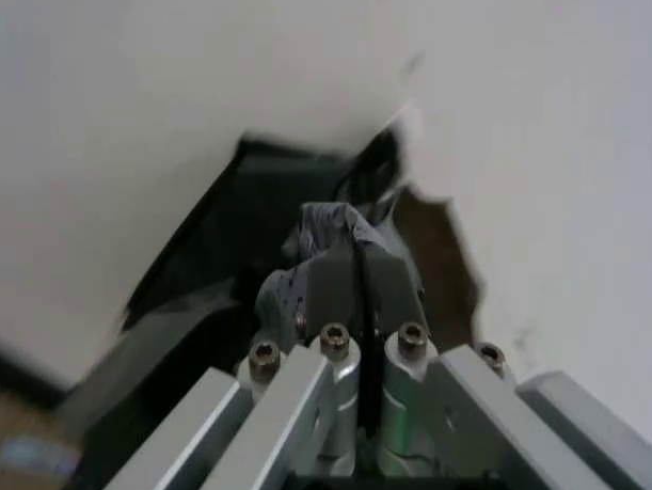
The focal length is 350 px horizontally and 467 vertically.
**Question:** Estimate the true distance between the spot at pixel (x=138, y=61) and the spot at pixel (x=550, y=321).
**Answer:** 87.7 cm

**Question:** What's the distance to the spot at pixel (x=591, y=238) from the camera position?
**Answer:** 71.6 cm

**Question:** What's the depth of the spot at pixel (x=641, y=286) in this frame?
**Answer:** 82.4 cm

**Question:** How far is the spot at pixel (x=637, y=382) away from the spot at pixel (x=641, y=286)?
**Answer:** 31.0 cm

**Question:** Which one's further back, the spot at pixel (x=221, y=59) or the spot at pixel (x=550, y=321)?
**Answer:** the spot at pixel (x=550, y=321)

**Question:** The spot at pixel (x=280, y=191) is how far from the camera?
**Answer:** 45.1 cm

